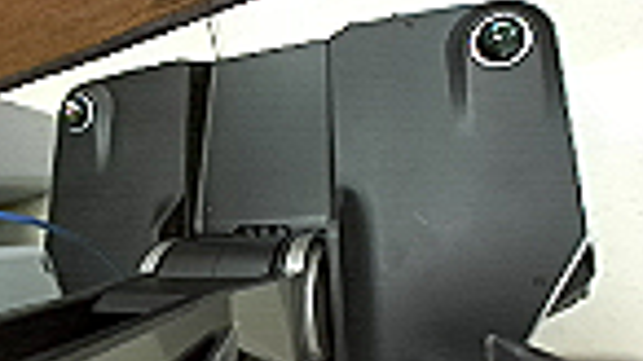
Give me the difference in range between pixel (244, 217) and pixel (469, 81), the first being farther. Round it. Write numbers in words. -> eight centimetres
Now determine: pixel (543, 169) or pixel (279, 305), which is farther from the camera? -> pixel (543, 169)
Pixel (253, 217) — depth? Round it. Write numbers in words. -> forty-seven centimetres
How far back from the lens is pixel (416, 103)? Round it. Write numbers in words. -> forty-one centimetres
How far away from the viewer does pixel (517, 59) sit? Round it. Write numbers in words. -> thirty-nine centimetres
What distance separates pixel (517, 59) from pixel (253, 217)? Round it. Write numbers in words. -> thirty-three centimetres
